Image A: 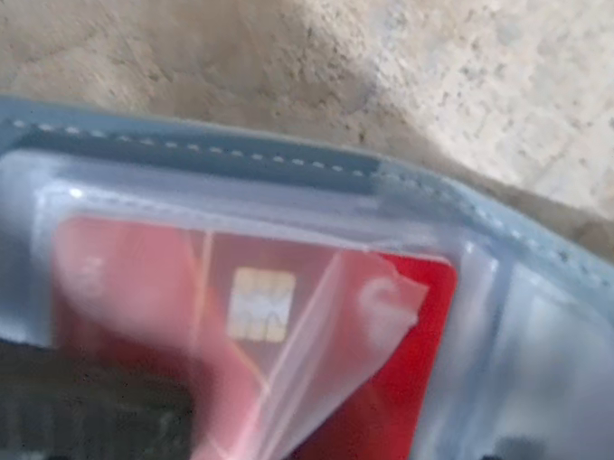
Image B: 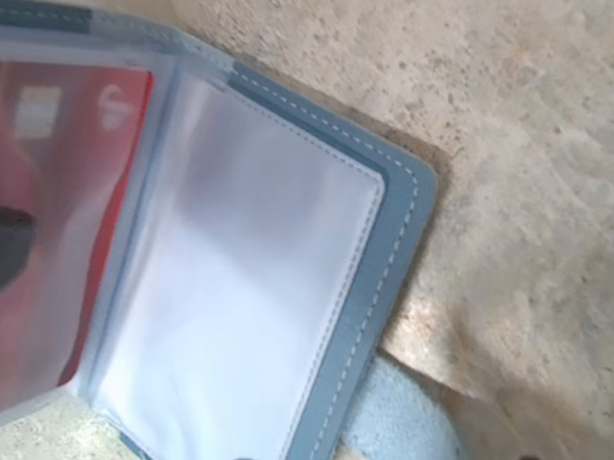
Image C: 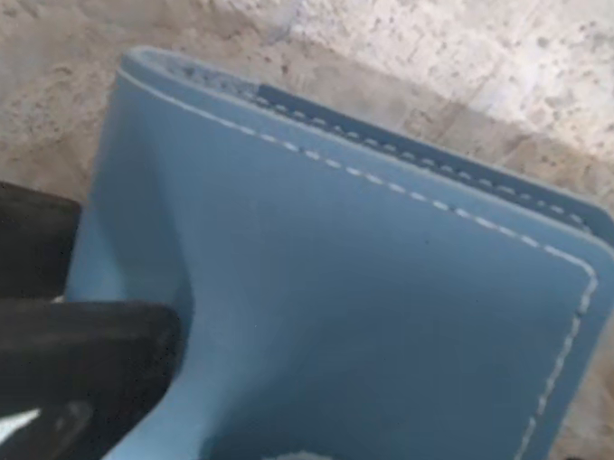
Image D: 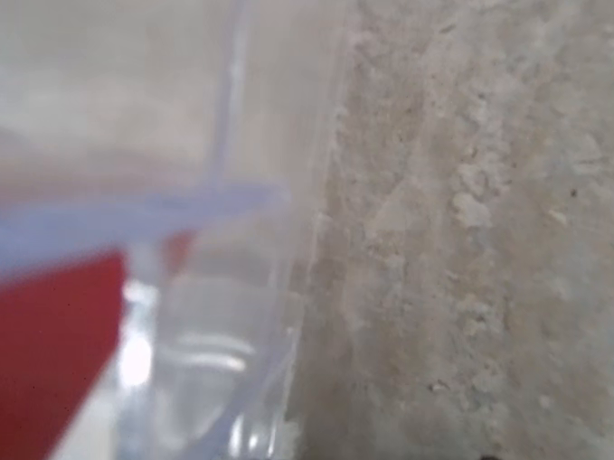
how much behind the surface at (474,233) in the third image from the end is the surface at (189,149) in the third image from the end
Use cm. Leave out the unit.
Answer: 3.2
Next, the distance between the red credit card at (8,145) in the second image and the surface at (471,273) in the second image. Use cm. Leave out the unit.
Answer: 9.5
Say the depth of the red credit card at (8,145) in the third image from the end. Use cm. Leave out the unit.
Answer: 12.6
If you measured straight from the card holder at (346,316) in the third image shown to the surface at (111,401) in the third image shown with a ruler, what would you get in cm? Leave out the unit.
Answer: 3.2
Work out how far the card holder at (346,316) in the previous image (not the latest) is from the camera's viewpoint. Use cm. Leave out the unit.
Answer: 8.5
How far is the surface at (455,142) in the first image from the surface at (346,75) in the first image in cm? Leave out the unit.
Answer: 2.2
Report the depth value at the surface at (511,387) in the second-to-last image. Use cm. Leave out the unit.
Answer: 8.1
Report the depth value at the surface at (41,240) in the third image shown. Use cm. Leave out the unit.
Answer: 10.5
